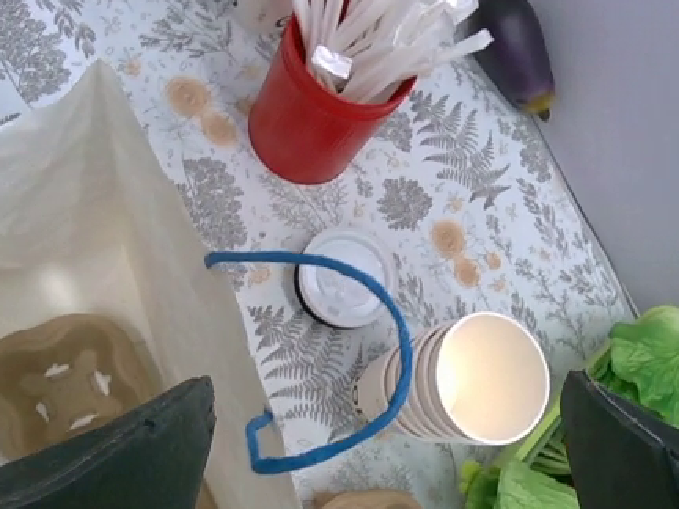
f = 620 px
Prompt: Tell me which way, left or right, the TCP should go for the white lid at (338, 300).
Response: Left.

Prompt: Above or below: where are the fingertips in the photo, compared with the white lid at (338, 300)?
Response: Below.

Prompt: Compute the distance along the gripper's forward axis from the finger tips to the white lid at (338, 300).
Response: Approximately 28 cm.

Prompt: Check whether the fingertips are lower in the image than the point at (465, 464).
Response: No.

